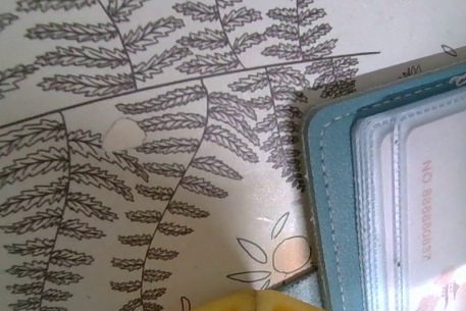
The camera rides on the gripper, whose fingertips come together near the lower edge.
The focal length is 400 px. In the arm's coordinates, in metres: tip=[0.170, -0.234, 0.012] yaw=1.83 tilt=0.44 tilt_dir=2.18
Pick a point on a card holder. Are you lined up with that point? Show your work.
Card holder: pixel (361, 139)
Going straight down, the gripper lands at: (253, 304)
Offset right in the picture ≈ 0.023 m
Offset up in the picture ≈ 0.039 m
Picture right, in the arm's axes = (cos(yaw), sin(yaw)) = (cos(1.83), sin(1.83)) = (-0.256, 0.967)
Picture up, in the arm's axes = (-sin(yaw), cos(yaw)) = (-0.967, -0.256)
Move = offset right * picture right + offset up * picture up = 0.023 * (-0.256, 0.967) + 0.039 * (-0.967, -0.256) = (-0.044, 0.012) m
Goal = tip + move = (0.170, -0.234) + (-0.044, 0.012) = (0.126, -0.222) m
Length of the move = sqrt((-0.044)^2 + 0.012^2) = 0.046 m
Lined up (within 0.02 m)? 0.046 >= 0.02, so no
